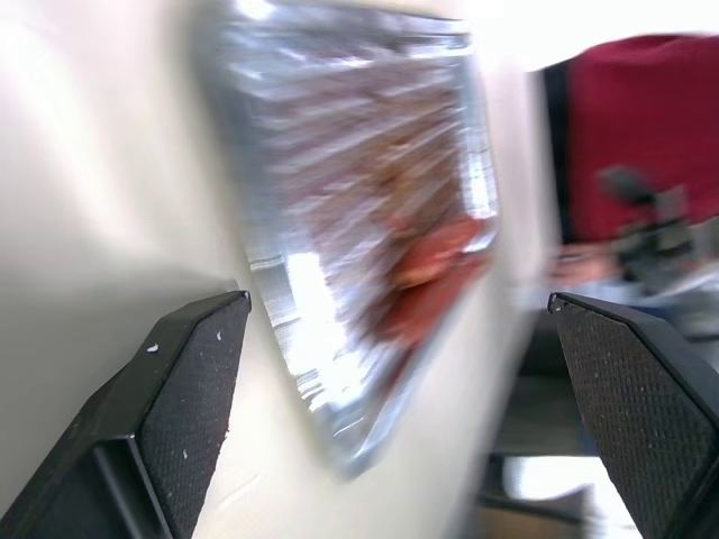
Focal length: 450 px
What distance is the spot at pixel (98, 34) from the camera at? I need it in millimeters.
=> Depth: 79 mm.
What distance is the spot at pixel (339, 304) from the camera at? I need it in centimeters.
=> The camera is 13.7 cm from the spot at pixel (339, 304).
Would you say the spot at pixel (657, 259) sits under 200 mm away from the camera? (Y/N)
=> N
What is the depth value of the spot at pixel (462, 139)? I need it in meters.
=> The depth is 0.261 m.
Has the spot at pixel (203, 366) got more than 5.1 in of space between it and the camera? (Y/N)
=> N
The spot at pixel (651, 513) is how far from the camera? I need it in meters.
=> Close to 0.066 m.
